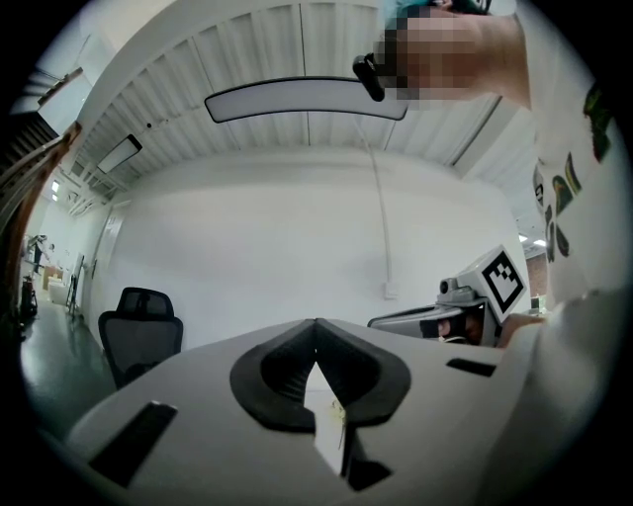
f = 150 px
Along the optical axis, the spot at pixel [431, 176] lies beyond the spot at pixel [372, 304] by 12 inches.
Of the two, the spot at pixel [352, 211] and the spot at pixel [432, 319], the farther is the spot at pixel [352, 211].
Between the spot at pixel [356, 278] and the spot at pixel [390, 148], the lens is nearest to the spot at pixel [356, 278].
The depth at the spot at pixel [417, 167] is 43 inches.
The vector from the spot at pixel [356, 278] to the spot at pixel [372, 304] has a length of 7 inches.
